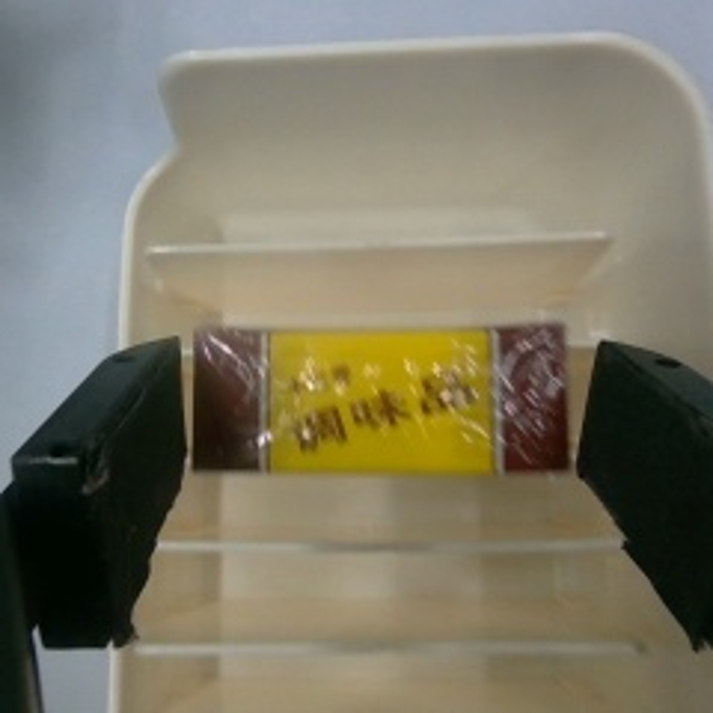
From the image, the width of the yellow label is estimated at 0.021m.
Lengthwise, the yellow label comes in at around 0.034m.
